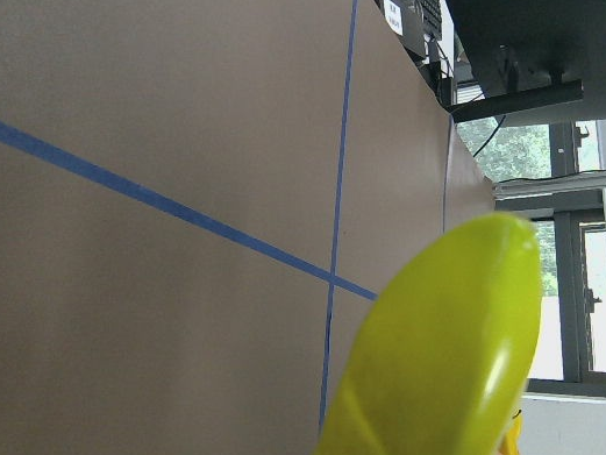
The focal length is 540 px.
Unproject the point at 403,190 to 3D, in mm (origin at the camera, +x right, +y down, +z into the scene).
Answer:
(144, -54, 771)

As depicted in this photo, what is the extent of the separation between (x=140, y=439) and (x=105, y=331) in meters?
0.074

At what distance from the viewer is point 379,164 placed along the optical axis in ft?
2.313

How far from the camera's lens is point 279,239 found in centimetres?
49.1

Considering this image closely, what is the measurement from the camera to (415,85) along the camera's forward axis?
85.4cm

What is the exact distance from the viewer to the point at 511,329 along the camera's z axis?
0.385 feet

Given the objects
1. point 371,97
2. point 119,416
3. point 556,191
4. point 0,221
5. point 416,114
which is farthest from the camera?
point 556,191

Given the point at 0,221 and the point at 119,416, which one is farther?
the point at 119,416

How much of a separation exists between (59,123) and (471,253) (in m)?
0.259

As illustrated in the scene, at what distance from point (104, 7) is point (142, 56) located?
3.7 centimetres

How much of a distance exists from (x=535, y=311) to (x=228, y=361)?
1.065ft

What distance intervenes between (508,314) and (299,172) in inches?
16.52

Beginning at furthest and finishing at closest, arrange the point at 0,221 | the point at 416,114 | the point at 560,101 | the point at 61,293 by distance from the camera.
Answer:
the point at 560,101 > the point at 416,114 > the point at 61,293 > the point at 0,221

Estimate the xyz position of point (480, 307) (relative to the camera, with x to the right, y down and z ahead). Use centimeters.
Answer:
(3.9, 1.8, 11.9)

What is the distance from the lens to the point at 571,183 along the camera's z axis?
1221mm

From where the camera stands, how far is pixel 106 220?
33.0 cm

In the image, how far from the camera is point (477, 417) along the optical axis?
0.360ft

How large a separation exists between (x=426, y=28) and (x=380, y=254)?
0.764 meters

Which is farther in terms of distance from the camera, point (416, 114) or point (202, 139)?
point (416, 114)

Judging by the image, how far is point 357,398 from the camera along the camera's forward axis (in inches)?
4.83

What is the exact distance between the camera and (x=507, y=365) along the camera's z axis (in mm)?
115

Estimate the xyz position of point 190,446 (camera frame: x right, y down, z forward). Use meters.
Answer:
(-0.078, 0.152, 0.379)

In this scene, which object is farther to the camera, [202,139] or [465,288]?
[202,139]
